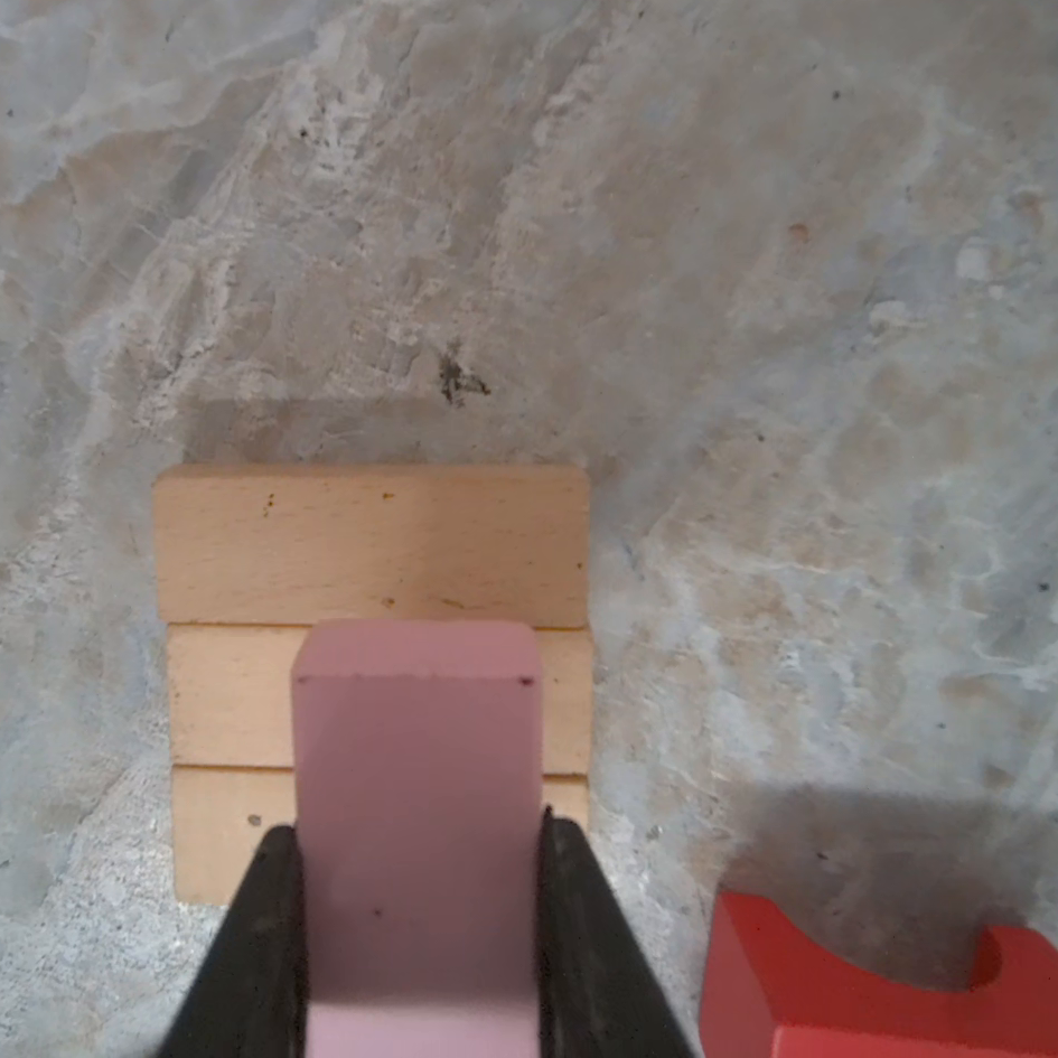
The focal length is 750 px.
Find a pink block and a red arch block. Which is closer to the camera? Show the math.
Pink block: at (415, 701), depth ≈ 9.0 cm
Red arch block: at (789, 1004), depth ≈ 12.2 cm
Comparison: 9.0 < 12.2
Closer to the camera: pink block
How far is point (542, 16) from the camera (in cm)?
13.2
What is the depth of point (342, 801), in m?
0.090
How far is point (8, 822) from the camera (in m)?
0.154
